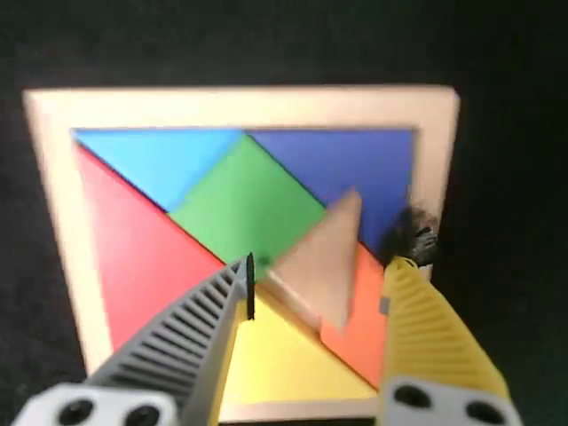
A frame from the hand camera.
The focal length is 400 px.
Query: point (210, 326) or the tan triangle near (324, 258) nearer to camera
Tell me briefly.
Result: Point (210, 326).
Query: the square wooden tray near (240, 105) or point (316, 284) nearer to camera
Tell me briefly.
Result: The square wooden tray near (240, 105).
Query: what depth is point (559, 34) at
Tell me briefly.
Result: About 0.113 m.
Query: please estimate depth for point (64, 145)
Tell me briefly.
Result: Looks like 0.116 m.
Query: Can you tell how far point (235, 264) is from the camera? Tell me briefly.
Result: Its depth is about 0.115 m.
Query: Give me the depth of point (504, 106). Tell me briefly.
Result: It's about 0.121 m away.
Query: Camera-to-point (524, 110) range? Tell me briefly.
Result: The depth is 0.121 m.
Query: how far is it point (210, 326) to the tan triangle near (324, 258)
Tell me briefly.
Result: Estimated: 0.049 m.
